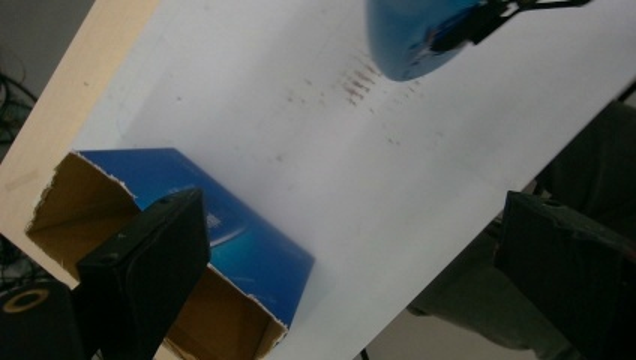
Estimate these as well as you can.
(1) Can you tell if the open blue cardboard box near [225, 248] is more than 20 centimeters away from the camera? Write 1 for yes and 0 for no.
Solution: 1
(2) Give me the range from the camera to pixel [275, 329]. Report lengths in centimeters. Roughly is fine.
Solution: About 33 centimeters.
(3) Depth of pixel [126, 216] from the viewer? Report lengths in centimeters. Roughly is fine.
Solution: About 41 centimeters.
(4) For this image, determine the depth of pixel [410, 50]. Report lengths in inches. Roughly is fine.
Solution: About 7 inches.
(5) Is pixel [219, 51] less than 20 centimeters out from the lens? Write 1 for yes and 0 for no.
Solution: 0
